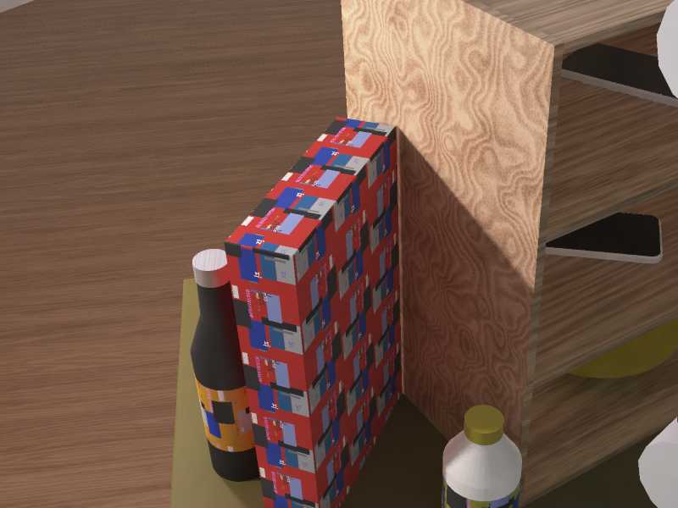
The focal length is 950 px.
est. distance the box @ (321, 314) to the bottle @ (481, 464) (centimetres): 17
depth to the box @ (321, 314) (centimetres): 71
estimated depth of the surface at (15, 444) (centimetres): 181
sensor-to-surface at (343, 105) distance (centimetres): 287
estimated depth of the bottle @ (481, 464) (centimetres): 72
viewer distance to the surface at (580, 339) (centimetres): 78
depth excess of the surface at (608, 272) over the surface at (478, 497) (centimetres): 12
